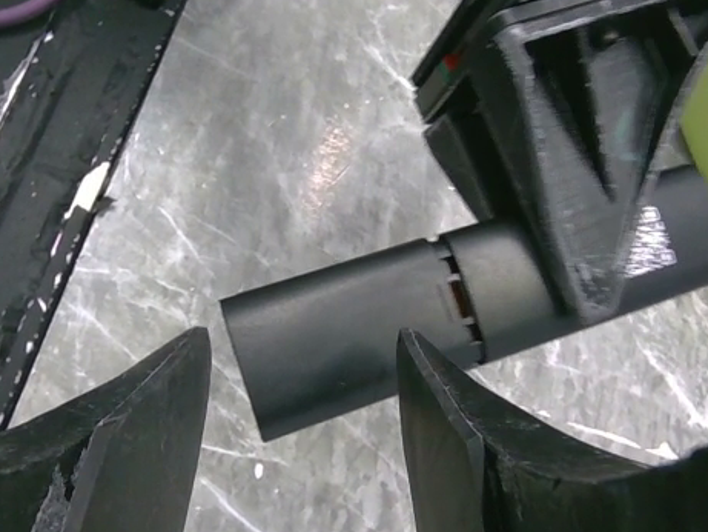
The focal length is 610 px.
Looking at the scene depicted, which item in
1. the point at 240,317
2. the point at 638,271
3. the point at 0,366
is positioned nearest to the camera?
the point at 240,317

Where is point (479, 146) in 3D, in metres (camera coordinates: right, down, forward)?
(0.040, -0.038, 0.197)

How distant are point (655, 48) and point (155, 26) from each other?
0.287 metres

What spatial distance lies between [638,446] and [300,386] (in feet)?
1.194

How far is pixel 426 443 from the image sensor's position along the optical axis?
0.106 meters

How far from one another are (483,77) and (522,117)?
0.018m

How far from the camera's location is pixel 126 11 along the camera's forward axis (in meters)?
0.357

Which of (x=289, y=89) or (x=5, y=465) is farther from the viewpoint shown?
(x=289, y=89)

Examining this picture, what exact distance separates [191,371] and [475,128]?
0.402 ft

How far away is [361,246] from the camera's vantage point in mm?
386

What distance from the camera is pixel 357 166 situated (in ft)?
1.294

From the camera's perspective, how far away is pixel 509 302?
0.560 ft

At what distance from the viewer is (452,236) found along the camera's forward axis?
0.581ft

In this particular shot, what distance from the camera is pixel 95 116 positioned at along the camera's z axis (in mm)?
340

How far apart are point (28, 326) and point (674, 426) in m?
0.437

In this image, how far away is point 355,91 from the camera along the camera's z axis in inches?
15.88

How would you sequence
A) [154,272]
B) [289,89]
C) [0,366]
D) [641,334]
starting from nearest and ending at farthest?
1. [0,366]
2. [154,272]
3. [289,89]
4. [641,334]

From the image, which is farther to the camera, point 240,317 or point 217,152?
point 217,152

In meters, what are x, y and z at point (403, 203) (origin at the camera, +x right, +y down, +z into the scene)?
(0.032, -0.041, 0.401)

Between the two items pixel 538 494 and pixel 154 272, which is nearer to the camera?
pixel 538 494

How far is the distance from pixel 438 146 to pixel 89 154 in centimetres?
21.9

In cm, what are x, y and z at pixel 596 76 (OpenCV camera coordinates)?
(7.1, -5.6, 18.1)

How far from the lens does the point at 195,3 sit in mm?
375
